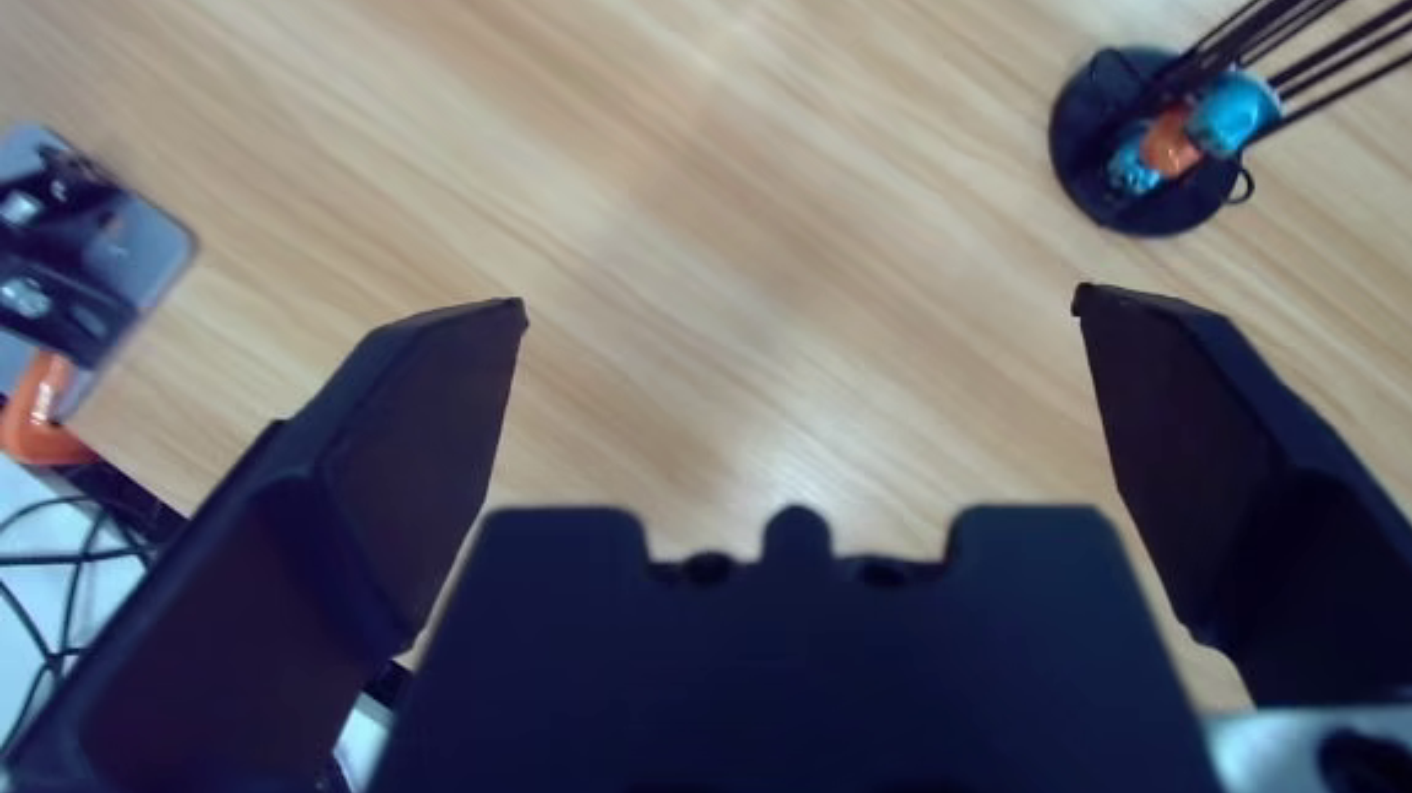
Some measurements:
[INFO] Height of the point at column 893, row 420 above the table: 0cm
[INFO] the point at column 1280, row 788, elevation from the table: 34cm
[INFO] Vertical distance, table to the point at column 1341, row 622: 32cm
